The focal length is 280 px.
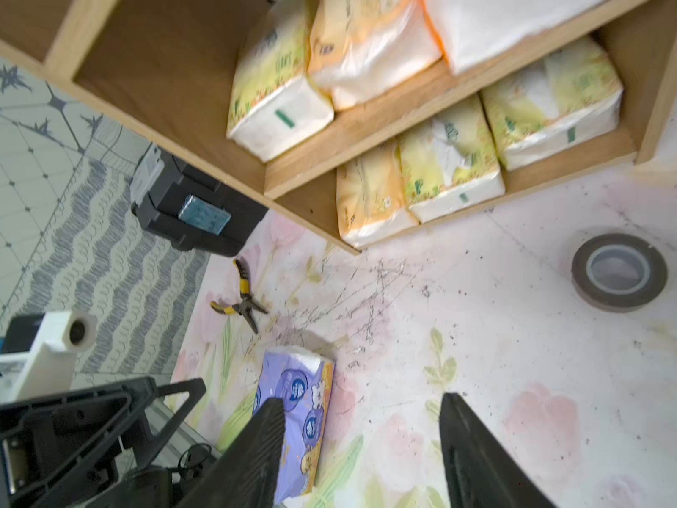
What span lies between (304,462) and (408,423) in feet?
0.402

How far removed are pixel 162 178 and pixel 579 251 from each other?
1.831 ft

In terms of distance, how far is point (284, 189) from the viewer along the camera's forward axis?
0.273 meters

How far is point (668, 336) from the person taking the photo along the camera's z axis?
0.198 metres

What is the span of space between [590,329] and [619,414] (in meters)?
0.059

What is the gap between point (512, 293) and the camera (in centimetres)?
27.2

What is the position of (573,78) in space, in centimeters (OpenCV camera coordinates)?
(20.4, -14.1, 22.8)

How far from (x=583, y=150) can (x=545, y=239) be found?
0.274ft

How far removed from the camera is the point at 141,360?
2.076ft

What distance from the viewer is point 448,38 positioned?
0.524ft

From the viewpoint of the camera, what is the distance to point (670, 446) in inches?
7.25

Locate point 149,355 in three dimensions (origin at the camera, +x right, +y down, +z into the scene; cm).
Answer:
(-40.3, 20.3, 64.4)

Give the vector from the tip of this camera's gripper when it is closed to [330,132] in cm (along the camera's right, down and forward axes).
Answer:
(-1.4, -14.6, 14.8)

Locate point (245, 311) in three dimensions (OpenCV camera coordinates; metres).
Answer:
(-0.163, 0.094, 0.519)

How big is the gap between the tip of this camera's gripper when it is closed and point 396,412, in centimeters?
25.0

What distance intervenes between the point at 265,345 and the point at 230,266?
211mm

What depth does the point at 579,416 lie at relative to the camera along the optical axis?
0.218m

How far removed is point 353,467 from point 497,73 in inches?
14.68

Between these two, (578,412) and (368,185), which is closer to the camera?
(578,412)

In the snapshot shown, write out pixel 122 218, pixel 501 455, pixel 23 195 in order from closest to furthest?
pixel 501 455 → pixel 23 195 → pixel 122 218

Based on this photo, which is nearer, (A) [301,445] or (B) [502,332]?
(B) [502,332]

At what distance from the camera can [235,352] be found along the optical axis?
0.518 meters

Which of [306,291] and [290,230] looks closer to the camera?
[306,291]

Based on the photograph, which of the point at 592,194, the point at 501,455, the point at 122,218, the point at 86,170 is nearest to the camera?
the point at 501,455

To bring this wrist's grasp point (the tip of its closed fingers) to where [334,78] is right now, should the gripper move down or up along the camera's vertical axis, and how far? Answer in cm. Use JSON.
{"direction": "up", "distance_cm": 16.6}

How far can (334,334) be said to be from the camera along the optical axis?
39.6cm

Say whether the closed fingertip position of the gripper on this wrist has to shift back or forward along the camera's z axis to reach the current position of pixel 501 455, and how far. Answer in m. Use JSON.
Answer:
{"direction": "back", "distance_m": 0.030}
